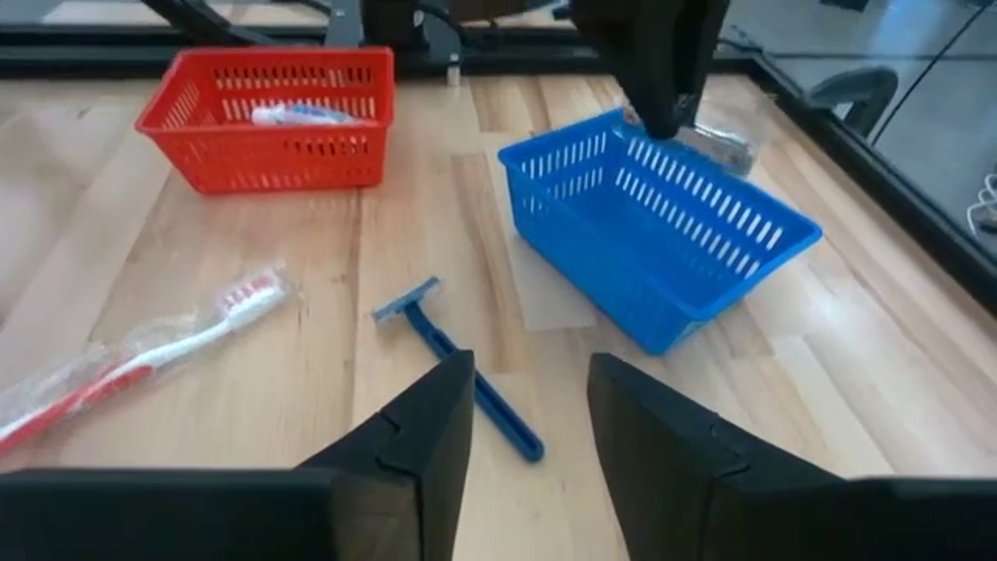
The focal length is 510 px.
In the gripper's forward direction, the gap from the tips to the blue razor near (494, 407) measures 4.3 inches.
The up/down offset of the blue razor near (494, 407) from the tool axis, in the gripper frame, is 3.4 inches down.
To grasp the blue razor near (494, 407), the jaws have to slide left.
